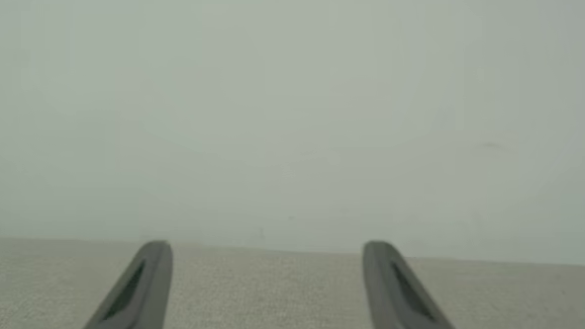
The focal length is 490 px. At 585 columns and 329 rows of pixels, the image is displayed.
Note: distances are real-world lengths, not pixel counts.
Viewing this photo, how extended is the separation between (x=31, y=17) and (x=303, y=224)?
1.406 ft

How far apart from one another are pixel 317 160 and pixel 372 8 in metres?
0.181

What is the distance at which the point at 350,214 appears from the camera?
62.4 cm

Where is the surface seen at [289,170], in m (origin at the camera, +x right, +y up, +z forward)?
(-0.005, -0.007, 0.618)

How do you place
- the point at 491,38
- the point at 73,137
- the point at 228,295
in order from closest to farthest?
the point at 228,295
the point at 491,38
the point at 73,137

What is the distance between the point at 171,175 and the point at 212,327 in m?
0.335

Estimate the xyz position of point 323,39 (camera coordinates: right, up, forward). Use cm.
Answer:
(3.3, 14.1, 57.3)

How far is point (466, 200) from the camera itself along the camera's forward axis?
0.602m

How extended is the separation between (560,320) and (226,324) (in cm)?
24.7

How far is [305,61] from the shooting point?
58.1 centimetres

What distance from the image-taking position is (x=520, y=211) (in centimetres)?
59.9

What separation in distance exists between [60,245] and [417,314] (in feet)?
1.649

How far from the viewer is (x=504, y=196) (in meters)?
0.596

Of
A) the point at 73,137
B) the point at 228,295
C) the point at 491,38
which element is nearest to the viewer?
the point at 228,295

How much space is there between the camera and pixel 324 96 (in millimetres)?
590

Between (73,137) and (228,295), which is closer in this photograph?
(228,295)

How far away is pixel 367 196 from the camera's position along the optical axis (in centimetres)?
61.6

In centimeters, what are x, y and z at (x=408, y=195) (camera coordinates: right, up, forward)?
(14.2, -3.8, 61.0)

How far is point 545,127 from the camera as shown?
0.571m

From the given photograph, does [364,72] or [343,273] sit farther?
[364,72]

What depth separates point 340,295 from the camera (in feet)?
1.252

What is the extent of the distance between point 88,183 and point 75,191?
25 mm
